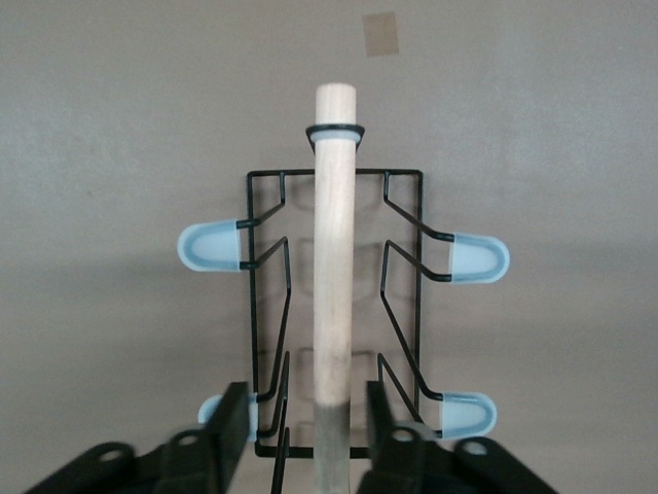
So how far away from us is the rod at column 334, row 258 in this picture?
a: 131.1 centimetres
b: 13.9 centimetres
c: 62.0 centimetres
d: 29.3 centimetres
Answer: b: 13.9 centimetres
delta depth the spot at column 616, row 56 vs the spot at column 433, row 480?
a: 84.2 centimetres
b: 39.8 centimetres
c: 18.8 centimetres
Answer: c: 18.8 centimetres
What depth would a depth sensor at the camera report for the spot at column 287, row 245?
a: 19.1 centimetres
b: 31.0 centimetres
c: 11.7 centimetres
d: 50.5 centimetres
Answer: b: 31.0 centimetres
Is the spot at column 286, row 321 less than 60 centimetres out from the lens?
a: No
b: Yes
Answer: b: Yes
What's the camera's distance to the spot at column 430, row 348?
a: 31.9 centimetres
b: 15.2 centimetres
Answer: a: 31.9 centimetres
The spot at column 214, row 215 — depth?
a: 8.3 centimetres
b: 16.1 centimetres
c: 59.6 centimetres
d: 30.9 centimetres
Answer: d: 30.9 centimetres
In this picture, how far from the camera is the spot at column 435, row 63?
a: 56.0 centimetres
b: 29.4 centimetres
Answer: b: 29.4 centimetres
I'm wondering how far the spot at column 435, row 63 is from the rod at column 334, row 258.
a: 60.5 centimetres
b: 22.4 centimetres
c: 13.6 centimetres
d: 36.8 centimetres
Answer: b: 22.4 centimetres
